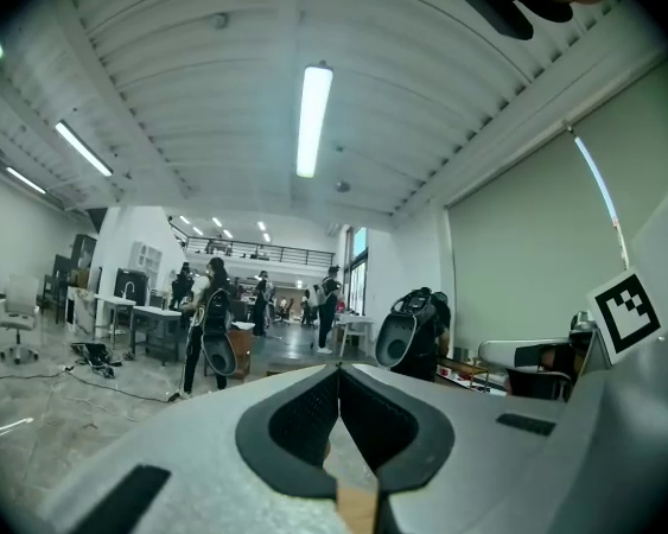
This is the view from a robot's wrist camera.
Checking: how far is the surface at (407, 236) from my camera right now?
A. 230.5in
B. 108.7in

B

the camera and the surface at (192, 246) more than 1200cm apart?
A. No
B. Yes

A

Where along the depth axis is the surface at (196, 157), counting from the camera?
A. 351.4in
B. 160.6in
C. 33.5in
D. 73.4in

D

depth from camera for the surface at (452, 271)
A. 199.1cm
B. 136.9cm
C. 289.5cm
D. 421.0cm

A

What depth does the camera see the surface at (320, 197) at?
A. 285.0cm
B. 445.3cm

A

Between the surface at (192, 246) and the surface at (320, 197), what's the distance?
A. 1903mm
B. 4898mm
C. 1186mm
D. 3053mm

B

